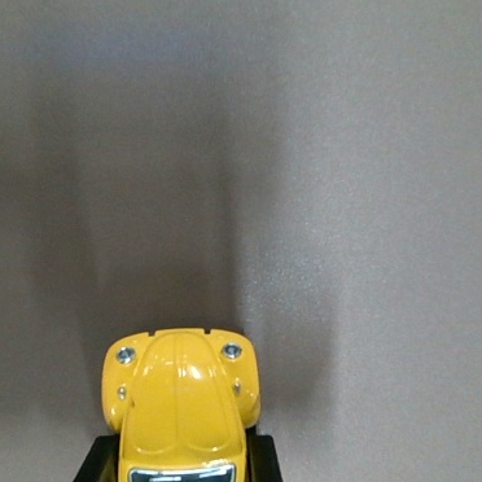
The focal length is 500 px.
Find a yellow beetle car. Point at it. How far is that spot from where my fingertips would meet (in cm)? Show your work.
Where the fingertips would meet: pixel (185, 459), depth ≈ 16.4 cm
Yellow beetle car: pixel (182, 398), depth ≈ 13.5 cm
Ahead = object depth - fingertip depth = 13.5 - 16.4 = -2.9 cm
Right of the fingertips ≈ 0.1 cm
Down from the fingertips ≈ -2.7 cm
Distance = √(ahead² + right² + down²) = √((-2.9)² + 0.1² + (-2.7)²) = 4.0 cm
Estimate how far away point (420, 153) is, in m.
0.16
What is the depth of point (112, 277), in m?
0.16
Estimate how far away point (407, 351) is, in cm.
16.9
